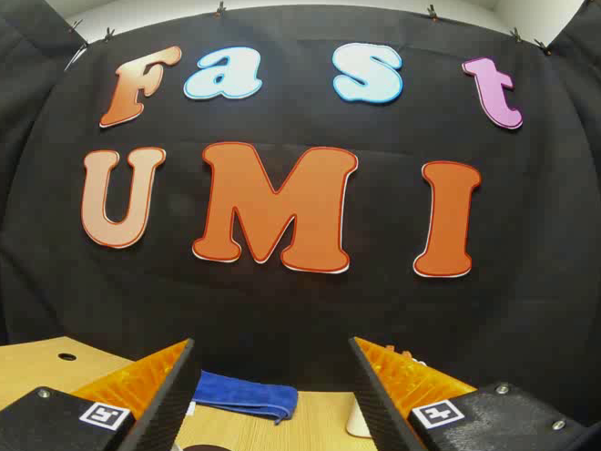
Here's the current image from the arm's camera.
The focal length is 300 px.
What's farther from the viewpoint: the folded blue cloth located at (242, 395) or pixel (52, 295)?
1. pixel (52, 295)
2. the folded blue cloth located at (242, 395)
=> 1
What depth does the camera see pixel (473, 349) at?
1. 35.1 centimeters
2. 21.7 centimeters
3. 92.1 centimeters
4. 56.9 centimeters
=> 4
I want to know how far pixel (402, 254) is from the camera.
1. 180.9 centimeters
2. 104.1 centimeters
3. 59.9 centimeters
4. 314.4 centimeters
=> 3
